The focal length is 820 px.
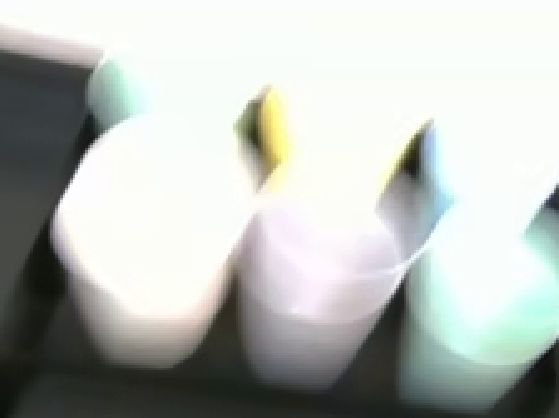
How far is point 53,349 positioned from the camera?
0.432 meters

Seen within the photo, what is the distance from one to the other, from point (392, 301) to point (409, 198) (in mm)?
57

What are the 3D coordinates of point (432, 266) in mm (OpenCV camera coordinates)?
(77, 29, 401)

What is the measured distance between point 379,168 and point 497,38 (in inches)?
4.37

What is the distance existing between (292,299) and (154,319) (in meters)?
0.064

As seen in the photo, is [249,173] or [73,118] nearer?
[249,173]

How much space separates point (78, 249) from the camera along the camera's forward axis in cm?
38.2

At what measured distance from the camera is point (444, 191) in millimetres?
428

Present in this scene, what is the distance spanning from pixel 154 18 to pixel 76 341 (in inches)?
7.57

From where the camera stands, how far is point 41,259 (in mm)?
472

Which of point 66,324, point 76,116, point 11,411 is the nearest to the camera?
point 11,411

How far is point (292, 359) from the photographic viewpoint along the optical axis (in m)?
0.401

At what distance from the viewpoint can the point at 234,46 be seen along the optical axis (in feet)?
1.657

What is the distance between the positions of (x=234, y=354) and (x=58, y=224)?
0.101m

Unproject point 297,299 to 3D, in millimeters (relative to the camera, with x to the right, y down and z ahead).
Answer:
(10, 43, 395)

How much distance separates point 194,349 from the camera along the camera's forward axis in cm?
41.3

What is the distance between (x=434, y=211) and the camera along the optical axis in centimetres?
42.0

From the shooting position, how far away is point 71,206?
38.8 centimetres

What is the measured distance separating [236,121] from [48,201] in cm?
11.9

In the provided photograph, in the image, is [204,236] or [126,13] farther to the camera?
[126,13]

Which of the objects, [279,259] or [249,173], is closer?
[279,259]

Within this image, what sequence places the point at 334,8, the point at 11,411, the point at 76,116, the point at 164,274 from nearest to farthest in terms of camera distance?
1. the point at 164,274
2. the point at 11,411
3. the point at 334,8
4. the point at 76,116

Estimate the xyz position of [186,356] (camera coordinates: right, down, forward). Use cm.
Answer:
(-4.3, 7.3, 41.3)
